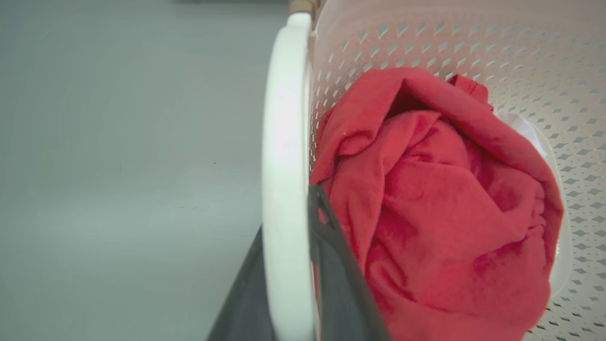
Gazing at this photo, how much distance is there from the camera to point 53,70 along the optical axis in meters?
0.361

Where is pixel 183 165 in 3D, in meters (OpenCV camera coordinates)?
(-0.178, -0.007, 0.363)

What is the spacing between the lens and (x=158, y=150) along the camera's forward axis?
36.6 cm

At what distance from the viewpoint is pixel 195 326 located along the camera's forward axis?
307mm

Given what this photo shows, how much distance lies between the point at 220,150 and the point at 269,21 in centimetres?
24.2

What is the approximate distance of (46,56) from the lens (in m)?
0.363

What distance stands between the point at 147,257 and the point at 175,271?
0.148 ft

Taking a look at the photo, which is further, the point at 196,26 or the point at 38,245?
the point at 196,26

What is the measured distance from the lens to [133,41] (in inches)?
15.31

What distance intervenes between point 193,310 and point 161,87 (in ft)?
1.108

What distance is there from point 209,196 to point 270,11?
0.329m

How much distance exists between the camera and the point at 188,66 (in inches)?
15.61

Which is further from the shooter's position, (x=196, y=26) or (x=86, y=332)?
(x=196, y=26)

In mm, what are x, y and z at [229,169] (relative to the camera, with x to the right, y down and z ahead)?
(-101, -2, 340)

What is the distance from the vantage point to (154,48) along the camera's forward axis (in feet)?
1.286

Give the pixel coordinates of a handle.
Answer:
(283,118)

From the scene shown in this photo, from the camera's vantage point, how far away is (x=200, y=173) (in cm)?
35.6
